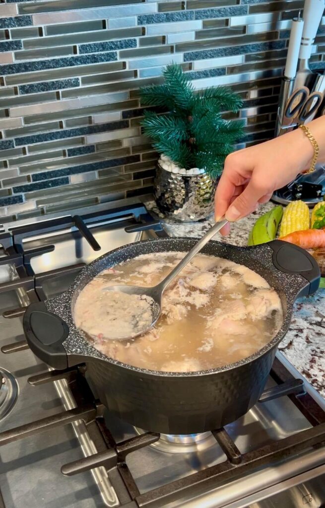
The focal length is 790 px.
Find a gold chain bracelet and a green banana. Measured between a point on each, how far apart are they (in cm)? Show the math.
Gold chain bracelet: at (314, 146), depth ≈ 104.1 cm
Green banana: at (266, 227), depth ≈ 126.8 cm
Offset across the image ≈ 10.4 cm
Depth offset = 126.8 - 104.1 = 22.7 cm
Distance = √(offset across the image² + depth offset²) = √(10.4² + 22.7²) = 25.0 cm
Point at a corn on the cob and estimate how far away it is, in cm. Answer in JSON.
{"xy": [294, 218], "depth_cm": 126.9}
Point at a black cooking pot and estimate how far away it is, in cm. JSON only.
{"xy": [171, 388], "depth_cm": 88.9}
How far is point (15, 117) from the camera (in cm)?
122.1
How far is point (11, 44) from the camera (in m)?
1.164
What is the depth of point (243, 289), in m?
1.047
